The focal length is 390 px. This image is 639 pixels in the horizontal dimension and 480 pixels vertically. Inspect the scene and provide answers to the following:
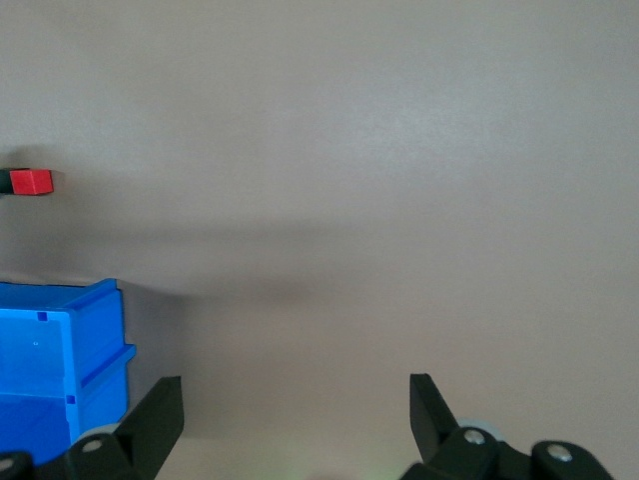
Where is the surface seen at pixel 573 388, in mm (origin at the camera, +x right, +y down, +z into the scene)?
(405, 236, 616)

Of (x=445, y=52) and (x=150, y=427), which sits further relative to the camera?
(x=445, y=52)

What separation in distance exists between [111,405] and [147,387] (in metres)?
0.067

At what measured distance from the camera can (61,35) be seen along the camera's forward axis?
57.2cm

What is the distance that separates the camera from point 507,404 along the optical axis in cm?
63.0

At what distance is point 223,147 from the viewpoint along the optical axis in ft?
1.923

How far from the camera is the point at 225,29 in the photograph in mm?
554

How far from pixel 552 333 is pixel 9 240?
35.42 inches

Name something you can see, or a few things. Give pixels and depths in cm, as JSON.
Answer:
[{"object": "red cube", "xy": [31, 182], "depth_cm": 56.9}]

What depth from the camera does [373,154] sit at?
0.572 m

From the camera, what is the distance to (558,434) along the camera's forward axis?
63.3 centimetres

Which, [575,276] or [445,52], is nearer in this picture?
[445,52]

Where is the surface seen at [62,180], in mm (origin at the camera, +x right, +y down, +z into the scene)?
(-417, -98, 615)

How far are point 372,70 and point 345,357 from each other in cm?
44.4

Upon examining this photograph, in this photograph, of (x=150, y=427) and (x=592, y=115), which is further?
(x=592, y=115)

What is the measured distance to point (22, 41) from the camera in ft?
1.897

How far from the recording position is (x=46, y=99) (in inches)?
23.33

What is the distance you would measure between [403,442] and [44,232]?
2.297ft
